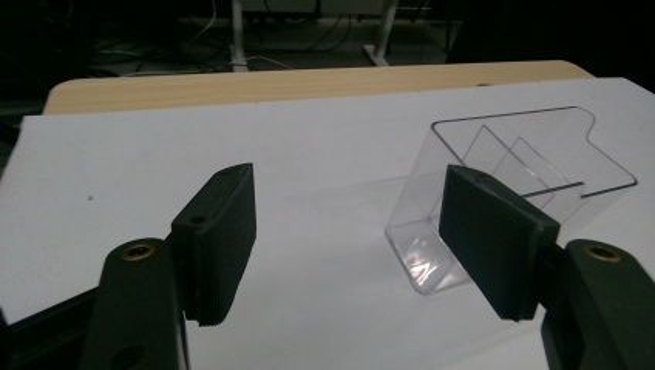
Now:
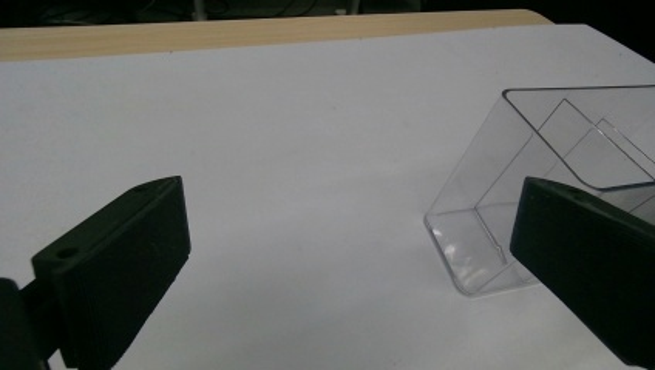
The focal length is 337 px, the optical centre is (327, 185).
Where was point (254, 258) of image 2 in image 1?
[350, 297]
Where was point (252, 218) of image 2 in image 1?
[344, 260]
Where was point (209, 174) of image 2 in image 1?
[303, 218]
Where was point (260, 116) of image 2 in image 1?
[339, 165]
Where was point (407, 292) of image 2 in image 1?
[485, 334]
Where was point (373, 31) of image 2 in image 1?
[424, 82]
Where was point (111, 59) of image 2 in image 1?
[207, 108]
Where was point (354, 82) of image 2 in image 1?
[416, 134]
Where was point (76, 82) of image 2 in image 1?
[181, 130]
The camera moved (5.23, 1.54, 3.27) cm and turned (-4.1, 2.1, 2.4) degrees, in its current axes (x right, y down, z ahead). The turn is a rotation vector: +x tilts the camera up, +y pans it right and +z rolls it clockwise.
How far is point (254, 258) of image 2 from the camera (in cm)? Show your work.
In image 1: (350, 297)
Lens distortion: small
Corrected for the turn = (350, 297) rotated by (4.1, -2.1, -2.4) degrees = (341, 270)
Disparity in x = 341 - 254 = 87 px
Pixels from centre = 341 - 327 = 14 px
Depth = (focal length * move right - pixels from centre * move ahead) / disparity = (337 * 5.23 - 14 * 3.27) / 87 = (1762.51 - 45.78) / 87 = 1716.73 / 87 = 19.7 cm
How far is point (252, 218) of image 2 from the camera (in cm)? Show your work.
In image 1: (344, 260)
Lens distortion: small
Corrected for the turn = (344, 260) rotated by (4.1, -2.1, -2.4) degrees = (334, 234)
Disparity in x = 334 - 252 = 82 px
Pixels from centre = 334 - 327 = 7 px
Depth = (focal length * move right - pixels from centre * move ahead) / disparity = (337 * 5.23 - 7 * 3.27) / 82 = (1762.51 - 22.89) / 82 = 1739.62 / 82 = 21.2 cm
